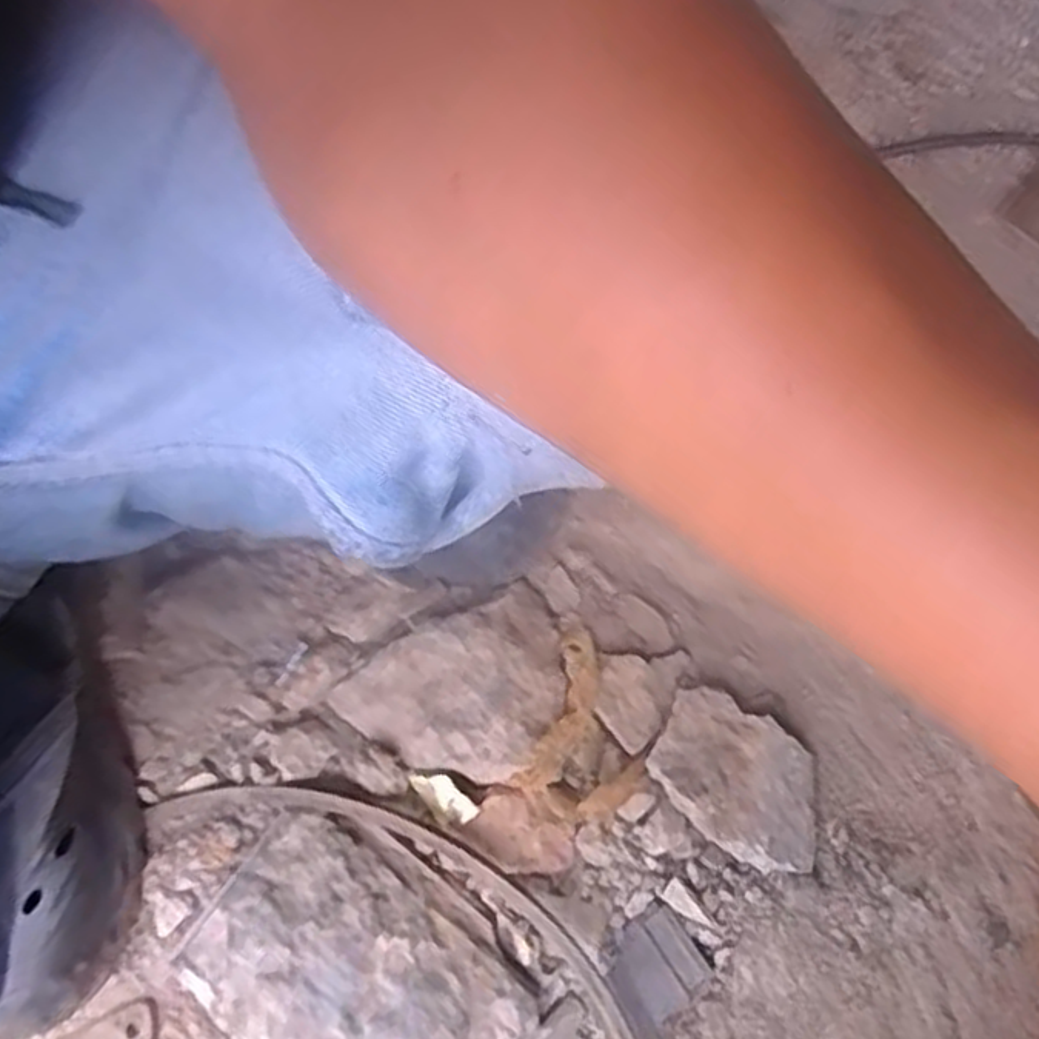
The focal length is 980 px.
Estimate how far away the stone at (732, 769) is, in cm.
52.7
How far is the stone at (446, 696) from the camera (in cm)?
54.7
